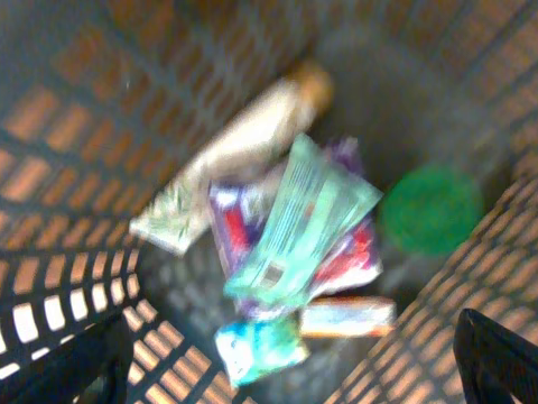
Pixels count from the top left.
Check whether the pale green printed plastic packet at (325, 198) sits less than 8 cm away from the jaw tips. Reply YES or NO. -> NO
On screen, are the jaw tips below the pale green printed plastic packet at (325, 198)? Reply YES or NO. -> YES
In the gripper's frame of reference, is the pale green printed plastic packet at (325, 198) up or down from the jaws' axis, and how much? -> 4.1 cm down
